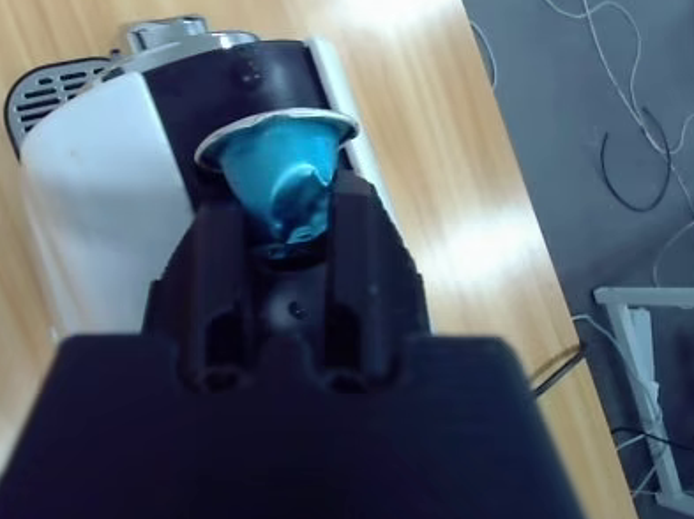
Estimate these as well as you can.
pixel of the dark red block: Not in view.
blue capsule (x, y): (279, 170)
